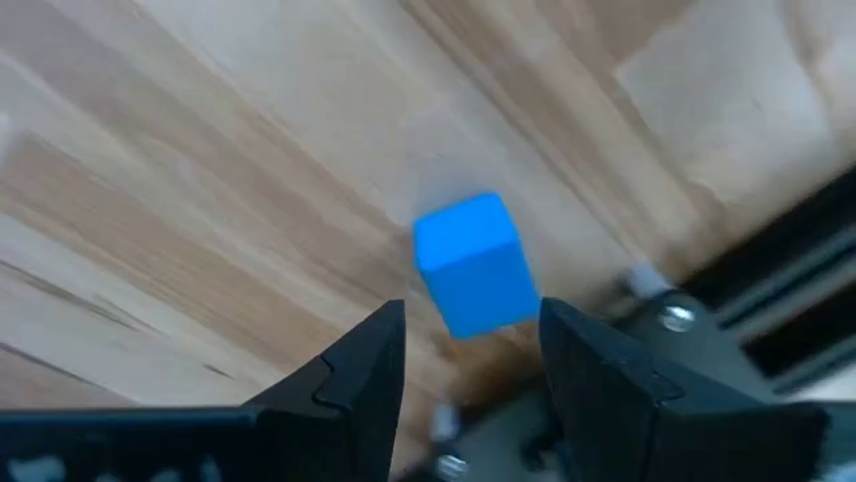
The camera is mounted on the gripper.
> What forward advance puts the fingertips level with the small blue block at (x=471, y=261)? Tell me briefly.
Approximately 2.1 centimeters.
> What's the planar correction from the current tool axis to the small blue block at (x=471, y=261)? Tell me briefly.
Needs 0.0 centimeters left and 0.6 centimeters up to point at the small blue block at (x=471, y=261).
